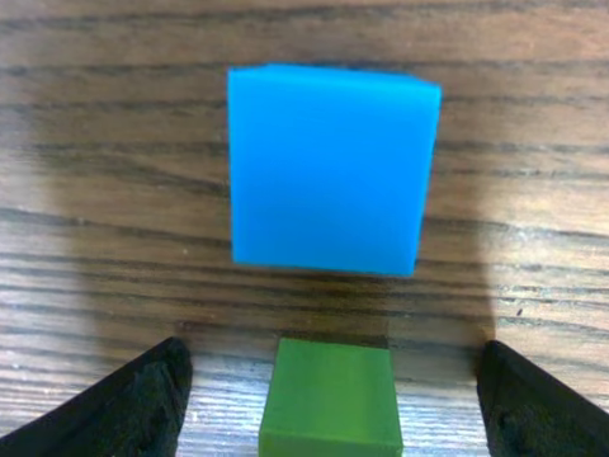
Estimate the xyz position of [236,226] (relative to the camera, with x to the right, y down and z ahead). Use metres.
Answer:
(-0.009, 0.000, 0.059)

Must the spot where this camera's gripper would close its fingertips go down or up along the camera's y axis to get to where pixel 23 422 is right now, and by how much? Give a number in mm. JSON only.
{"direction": "down", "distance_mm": 20}

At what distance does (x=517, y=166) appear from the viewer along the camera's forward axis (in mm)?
77

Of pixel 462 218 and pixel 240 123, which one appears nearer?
pixel 240 123

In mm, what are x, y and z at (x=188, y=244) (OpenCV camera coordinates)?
(-24, 3, 90)

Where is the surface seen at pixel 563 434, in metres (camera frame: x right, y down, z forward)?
(0.041, 0.033, 0.062)

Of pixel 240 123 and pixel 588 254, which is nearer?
pixel 240 123

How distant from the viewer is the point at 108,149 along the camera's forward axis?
0.273 feet

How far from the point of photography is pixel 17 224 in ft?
0.299

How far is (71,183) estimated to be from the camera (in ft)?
0.285

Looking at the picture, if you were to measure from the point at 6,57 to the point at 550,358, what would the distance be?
12.7 centimetres

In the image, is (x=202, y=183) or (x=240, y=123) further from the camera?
(x=202, y=183)

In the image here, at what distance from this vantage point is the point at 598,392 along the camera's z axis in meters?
0.095

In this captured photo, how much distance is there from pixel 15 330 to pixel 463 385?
0.102m

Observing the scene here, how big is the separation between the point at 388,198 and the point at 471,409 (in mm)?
48

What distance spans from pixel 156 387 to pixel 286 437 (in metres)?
0.026

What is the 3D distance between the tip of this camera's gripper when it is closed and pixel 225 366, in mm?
26

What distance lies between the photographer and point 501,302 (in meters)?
0.088

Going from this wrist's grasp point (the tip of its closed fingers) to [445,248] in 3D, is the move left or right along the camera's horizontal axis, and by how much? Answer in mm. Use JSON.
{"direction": "right", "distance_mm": 22}

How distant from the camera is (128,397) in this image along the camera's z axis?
72 mm

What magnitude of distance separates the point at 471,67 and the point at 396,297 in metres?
0.048

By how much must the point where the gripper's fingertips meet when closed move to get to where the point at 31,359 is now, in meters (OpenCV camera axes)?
(-0.074, 0.001, 0.007)

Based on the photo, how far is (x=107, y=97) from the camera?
3.12 inches

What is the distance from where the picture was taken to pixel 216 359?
0.330 feet
